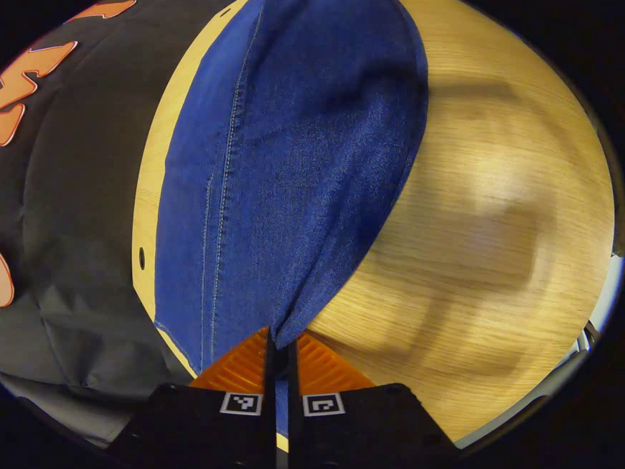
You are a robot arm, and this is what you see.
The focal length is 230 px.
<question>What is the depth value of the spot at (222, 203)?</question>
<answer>8.5 inches.</answer>
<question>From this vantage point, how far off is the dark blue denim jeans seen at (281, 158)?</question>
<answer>6.9 inches.</answer>
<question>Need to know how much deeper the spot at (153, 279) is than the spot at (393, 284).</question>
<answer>10.9 inches.</answer>
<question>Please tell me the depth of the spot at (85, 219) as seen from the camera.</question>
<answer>17.7 inches.</answer>
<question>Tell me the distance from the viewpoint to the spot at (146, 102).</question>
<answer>19.3 inches.</answer>
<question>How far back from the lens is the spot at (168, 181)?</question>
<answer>12.4 inches.</answer>
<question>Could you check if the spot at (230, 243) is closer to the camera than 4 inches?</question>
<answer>No.</answer>
